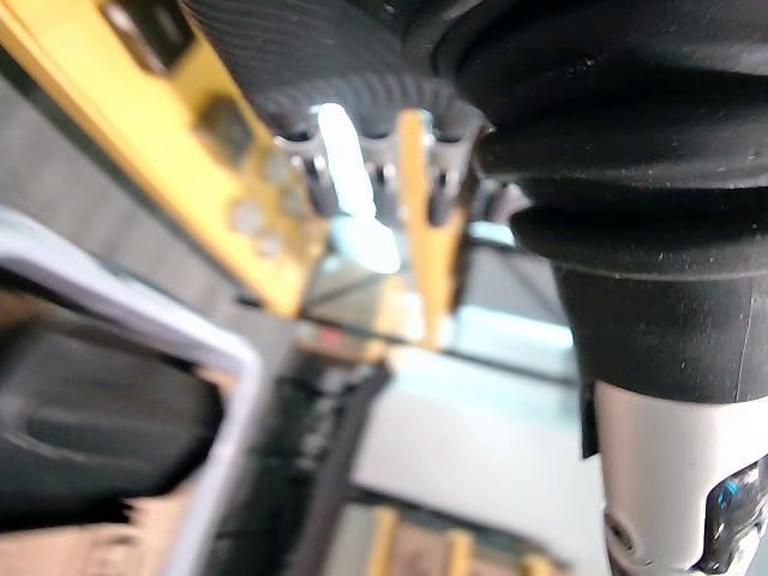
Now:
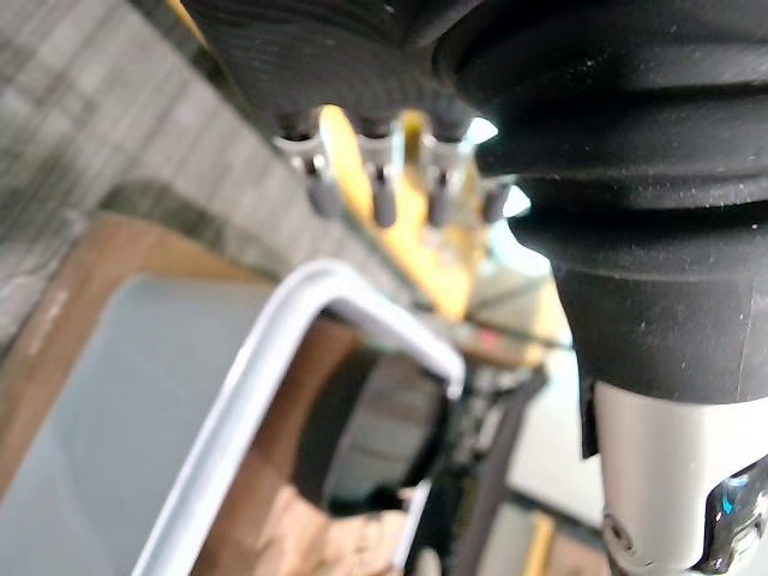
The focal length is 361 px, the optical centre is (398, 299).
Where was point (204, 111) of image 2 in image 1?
out of view
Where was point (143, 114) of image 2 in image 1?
out of view
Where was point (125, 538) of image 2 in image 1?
out of view
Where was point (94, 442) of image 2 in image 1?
out of view
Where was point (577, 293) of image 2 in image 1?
on the gripper
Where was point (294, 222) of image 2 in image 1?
[59, 195]
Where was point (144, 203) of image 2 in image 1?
out of view
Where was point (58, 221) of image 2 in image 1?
out of view
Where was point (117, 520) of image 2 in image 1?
out of view
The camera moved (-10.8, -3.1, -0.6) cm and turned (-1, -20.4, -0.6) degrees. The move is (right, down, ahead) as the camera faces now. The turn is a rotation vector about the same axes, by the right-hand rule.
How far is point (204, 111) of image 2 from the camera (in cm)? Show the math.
Same point in image 1: out of view, so can't triangulate
Estimated depth ≈ 59.0 cm
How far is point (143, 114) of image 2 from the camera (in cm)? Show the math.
Same point in image 1: out of view, so can't triangulate
Estimated depth ≈ 52.4 cm
